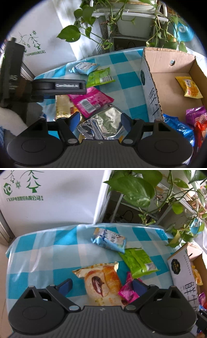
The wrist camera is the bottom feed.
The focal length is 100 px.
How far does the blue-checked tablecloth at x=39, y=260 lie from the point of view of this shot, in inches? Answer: It's about 6.5in away.
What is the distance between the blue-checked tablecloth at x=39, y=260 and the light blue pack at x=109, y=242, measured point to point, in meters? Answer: Looks like 0.152m.
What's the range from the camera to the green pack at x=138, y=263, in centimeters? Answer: It's about 17.9cm away.
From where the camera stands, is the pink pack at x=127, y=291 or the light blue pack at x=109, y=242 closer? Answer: Looks like the pink pack.
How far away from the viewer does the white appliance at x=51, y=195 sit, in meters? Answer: Looks like 0.180m.
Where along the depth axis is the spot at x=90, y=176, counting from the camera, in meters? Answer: The camera is 0.136m from the spot at x=90, y=176.
